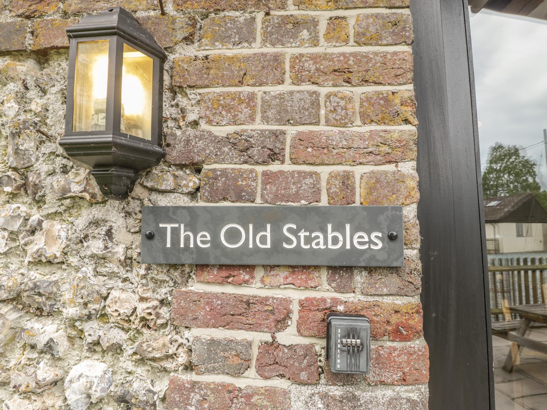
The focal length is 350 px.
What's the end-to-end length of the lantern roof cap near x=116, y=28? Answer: About 6.7 inches.
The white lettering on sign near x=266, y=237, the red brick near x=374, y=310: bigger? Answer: The white lettering on sign.
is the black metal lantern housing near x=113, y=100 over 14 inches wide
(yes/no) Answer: No.
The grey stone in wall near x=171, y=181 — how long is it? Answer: About 4.4 inches.
